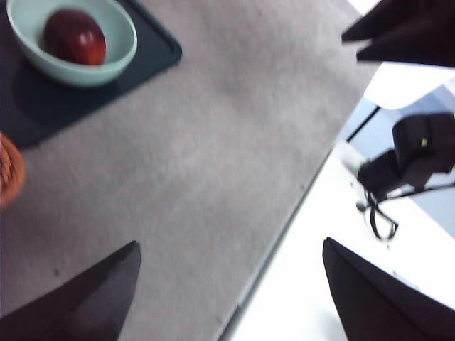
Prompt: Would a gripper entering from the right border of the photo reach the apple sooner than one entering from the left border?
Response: no

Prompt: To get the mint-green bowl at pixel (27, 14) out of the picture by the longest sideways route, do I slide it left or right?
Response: right

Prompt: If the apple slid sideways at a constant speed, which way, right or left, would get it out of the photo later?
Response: right

